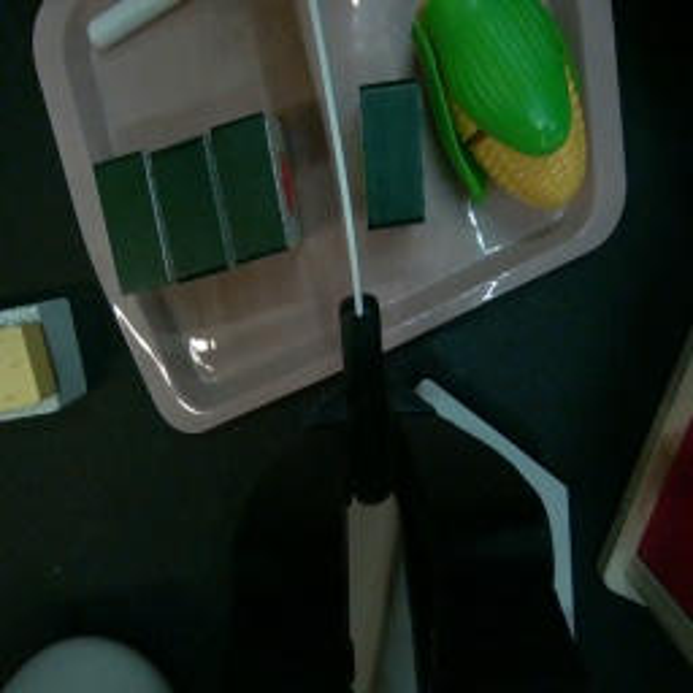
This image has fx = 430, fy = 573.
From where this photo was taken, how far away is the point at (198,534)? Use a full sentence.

The camera's distance to the point at (198,534) comes out to 22 cm.

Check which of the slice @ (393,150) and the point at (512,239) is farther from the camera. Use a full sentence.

Out of the slice @ (393,150) and the point at (512,239), the one further from the camera is the point at (512,239).

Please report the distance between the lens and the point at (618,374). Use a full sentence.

From where the picture was taken, the point at (618,374) is about 20 cm away.

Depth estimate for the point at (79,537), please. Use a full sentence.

The point at (79,537) lies at roughly 22 cm from the camera.

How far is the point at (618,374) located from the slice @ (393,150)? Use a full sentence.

Measured point to point, the point at (618,374) and the slice @ (393,150) are 13 cm apart.

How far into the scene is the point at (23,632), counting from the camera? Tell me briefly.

The depth at the point at (23,632) is 23 cm.

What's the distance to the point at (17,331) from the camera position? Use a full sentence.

The z-distance from the camera to the point at (17,331) is 17 cm.

